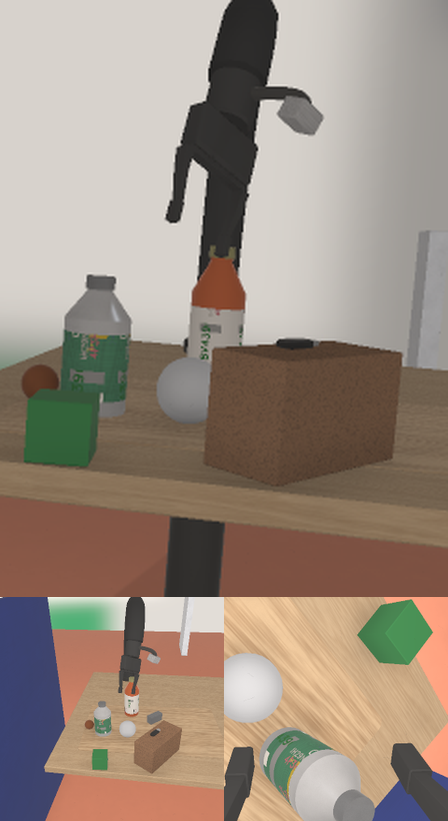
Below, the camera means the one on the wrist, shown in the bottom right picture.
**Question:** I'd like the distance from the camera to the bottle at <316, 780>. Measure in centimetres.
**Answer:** 24 cm.

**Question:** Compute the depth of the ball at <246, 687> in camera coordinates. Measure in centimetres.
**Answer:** 24 cm.

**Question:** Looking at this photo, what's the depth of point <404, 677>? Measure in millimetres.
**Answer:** 426 mm.

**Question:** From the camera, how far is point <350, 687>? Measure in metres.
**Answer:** 0.38 m.

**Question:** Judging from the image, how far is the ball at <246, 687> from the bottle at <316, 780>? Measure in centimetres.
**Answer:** 10 cm.

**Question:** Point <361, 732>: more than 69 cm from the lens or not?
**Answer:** No.

